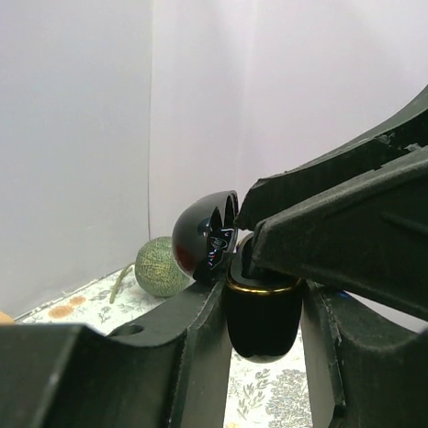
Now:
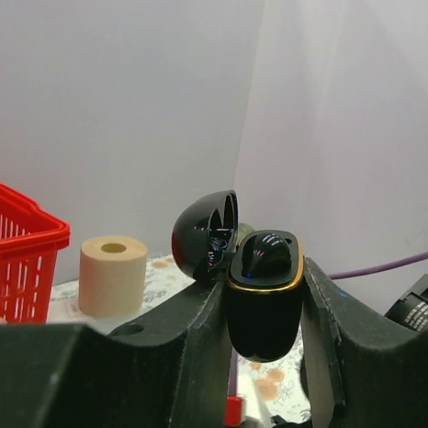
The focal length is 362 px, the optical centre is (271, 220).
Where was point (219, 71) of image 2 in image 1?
[104, 37]
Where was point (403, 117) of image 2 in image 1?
[355, 83]
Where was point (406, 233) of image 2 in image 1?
hidden
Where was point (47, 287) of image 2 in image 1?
out of view
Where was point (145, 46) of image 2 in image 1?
out of view
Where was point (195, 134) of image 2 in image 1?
[83, 128]
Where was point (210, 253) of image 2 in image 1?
on the gripper
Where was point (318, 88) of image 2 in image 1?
[241, 53]
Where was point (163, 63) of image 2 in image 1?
[7, 29]
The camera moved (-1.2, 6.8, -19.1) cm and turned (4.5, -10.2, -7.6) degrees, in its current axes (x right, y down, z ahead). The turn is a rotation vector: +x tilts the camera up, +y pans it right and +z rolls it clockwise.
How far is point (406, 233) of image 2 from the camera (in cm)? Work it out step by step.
In image 1: hidden, so can't triangulate
Estimated depth ≈ 81.9 cm
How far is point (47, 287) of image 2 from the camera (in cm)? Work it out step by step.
In image 1: out of view, so can't triangulate
Estimated depth ≈ 44.9 cm
